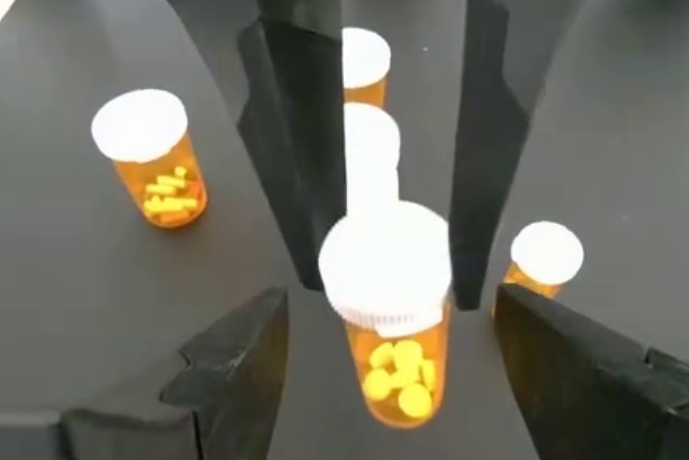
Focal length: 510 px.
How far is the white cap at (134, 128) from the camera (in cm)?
24.4
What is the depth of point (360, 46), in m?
0.281
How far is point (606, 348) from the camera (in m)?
0.073
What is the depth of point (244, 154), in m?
0.323
